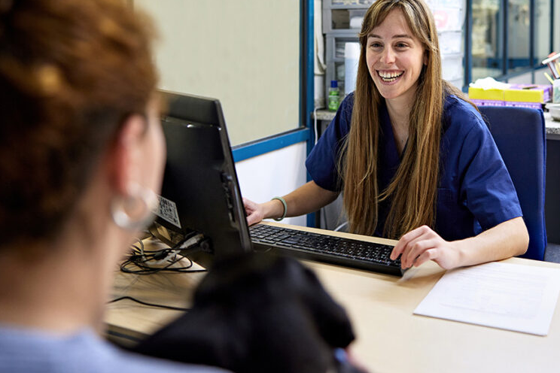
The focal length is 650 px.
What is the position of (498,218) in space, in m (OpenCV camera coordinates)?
(0.54, 0.08, 1.58)

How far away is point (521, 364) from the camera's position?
39.6 inches

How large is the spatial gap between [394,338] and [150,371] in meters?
0.70

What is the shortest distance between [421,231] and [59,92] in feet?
3.33

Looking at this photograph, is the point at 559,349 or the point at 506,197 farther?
the point at 506,197

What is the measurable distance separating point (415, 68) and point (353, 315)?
86cm

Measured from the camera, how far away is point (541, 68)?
697 centimetres

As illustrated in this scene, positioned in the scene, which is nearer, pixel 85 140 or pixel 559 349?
pixel 85 140

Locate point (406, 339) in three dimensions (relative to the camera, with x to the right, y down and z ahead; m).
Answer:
(0.21, 0.26, 1.10)

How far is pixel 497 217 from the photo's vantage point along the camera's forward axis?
1584 mm

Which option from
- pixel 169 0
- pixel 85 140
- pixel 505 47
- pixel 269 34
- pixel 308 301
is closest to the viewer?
pixel 85 140

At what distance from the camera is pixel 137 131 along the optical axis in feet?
1.69

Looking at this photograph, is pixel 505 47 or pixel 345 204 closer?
pixel 345 204

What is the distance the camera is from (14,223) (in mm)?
464

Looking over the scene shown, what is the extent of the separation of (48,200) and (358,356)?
0.71 m

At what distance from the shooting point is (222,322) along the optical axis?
20.9 inches

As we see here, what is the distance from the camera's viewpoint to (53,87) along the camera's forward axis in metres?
0.44

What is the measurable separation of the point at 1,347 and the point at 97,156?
15 cm

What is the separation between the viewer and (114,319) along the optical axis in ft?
3.92

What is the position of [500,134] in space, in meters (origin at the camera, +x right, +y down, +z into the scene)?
(0.65, -0.15, 1.87)

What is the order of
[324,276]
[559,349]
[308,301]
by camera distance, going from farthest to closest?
1. [324,276]
2. [559,349]
3. [308,301]

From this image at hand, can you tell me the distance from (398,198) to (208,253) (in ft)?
2.30

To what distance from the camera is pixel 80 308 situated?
0.50 m
